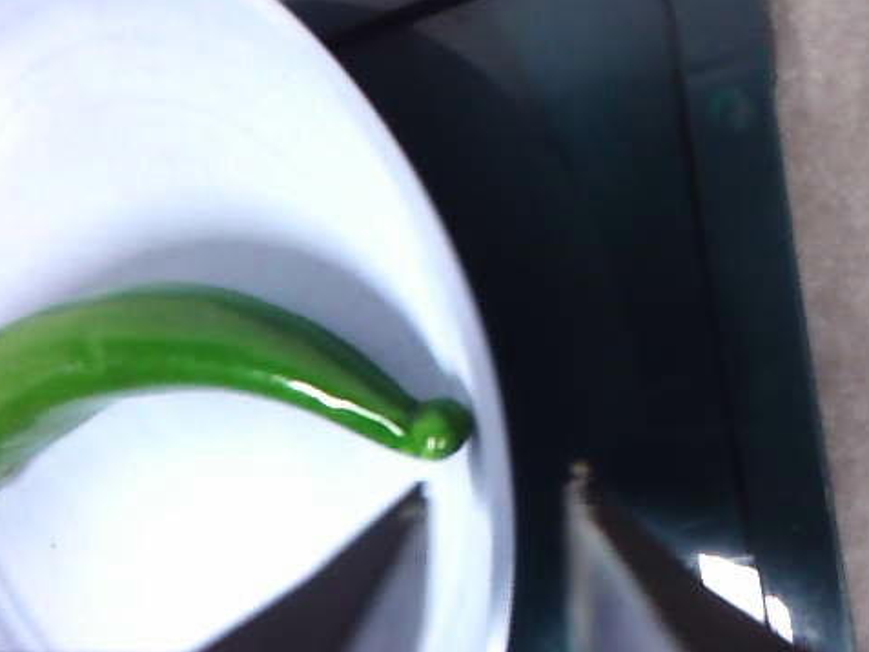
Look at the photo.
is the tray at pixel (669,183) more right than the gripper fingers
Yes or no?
yes
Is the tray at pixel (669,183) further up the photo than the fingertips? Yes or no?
yes
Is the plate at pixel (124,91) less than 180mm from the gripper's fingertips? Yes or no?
yes
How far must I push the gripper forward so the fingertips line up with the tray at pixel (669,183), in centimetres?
1.4cm
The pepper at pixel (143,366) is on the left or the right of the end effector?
left
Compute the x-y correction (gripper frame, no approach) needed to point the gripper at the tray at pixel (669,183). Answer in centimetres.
right: 2.7cm, then up: 4.9cm
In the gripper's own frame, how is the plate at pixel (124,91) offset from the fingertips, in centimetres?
left: 7.1cm, then up: 6.0cm, then forward: 4.9cm
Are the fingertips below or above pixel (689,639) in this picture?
above
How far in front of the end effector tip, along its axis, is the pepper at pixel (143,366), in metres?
0.017m
